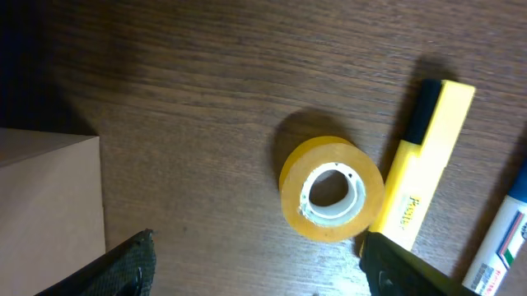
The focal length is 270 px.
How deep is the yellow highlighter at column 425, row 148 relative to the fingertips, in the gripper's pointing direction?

5.2 cm

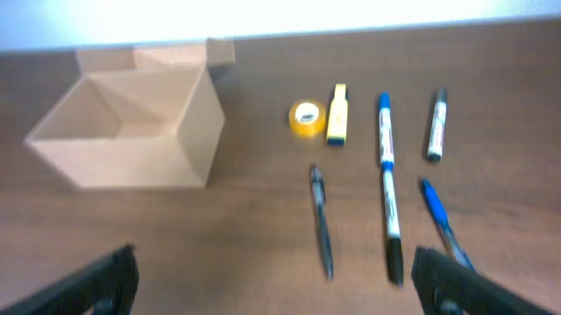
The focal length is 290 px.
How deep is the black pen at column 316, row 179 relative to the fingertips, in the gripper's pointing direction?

23.8 cm

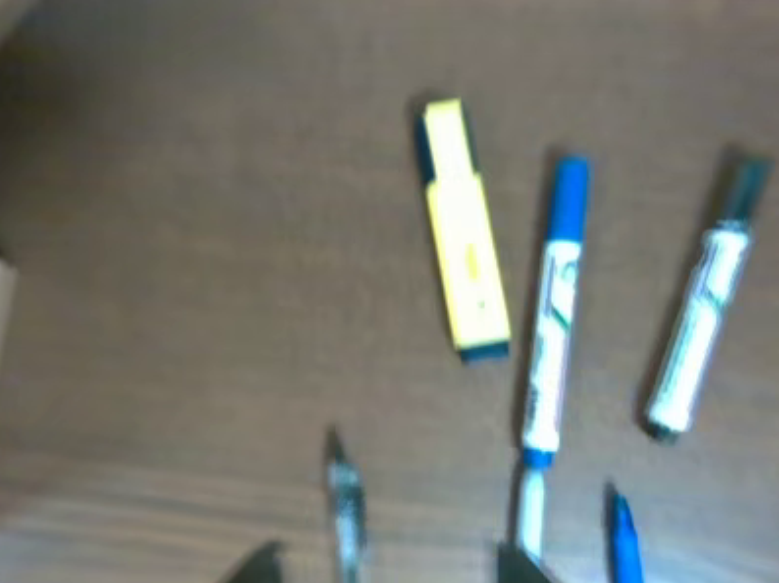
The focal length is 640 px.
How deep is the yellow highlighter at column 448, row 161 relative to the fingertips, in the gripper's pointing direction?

22.4 cm

